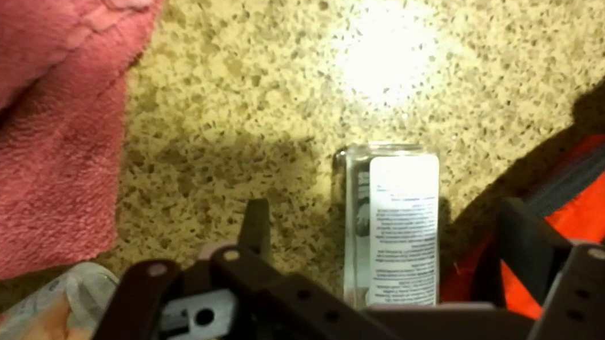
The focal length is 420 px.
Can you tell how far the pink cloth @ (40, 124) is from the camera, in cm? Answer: The pink cloth @ (40, 124) sits about 14.2 cm away.
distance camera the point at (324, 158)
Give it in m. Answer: The point at (324, 158) sits about 0.181 m away.
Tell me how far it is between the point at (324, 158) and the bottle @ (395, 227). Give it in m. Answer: They're about 0.042 m apart.
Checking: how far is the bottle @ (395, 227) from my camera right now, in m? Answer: 0.163 m.
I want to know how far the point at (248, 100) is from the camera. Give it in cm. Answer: I'd say 17.5 cm.
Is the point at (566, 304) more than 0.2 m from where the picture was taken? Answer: no
